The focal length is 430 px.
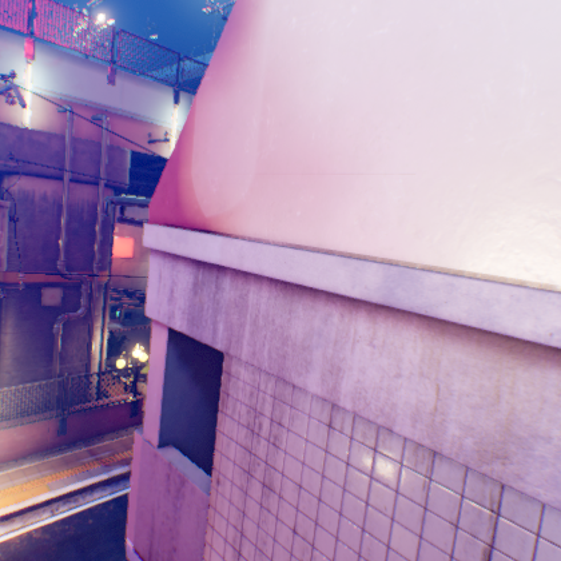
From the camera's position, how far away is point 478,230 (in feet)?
5.80

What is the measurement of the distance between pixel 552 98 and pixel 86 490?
515 inches

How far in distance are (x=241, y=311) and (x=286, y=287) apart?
43 centimetres

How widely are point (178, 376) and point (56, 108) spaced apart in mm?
12662

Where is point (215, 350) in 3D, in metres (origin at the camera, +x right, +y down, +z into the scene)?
(-0.60, 0.63, 3.91)

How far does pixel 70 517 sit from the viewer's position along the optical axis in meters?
10.4

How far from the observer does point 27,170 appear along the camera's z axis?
11.9 metres

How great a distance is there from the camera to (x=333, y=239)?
7.43 ft

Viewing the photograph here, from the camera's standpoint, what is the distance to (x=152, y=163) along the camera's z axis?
1813cm

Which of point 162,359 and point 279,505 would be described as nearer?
point 279,505

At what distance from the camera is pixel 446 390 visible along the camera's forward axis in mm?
1859

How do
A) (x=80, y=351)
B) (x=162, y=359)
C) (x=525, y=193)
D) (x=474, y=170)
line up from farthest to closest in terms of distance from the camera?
(x=80, y=351) → (x=162, y=359) → (x=474, y=170) → (x=525, y=193)

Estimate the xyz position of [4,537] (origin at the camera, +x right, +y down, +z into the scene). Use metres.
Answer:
(-6.16, 5.71, 9.49)

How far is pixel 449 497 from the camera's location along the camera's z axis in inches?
74.2

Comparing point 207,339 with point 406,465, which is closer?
point 406,465

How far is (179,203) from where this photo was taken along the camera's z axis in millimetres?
3245

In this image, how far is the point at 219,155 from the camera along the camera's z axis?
9.51 ft

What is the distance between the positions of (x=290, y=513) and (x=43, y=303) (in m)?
12.7

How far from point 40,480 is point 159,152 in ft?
36.4

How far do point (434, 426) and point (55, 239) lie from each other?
13490mm

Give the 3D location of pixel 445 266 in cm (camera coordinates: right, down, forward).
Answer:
(70, -6, 186)

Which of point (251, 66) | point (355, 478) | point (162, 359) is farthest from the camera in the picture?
point (162, 359)

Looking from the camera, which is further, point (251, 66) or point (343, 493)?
point (251, 66)
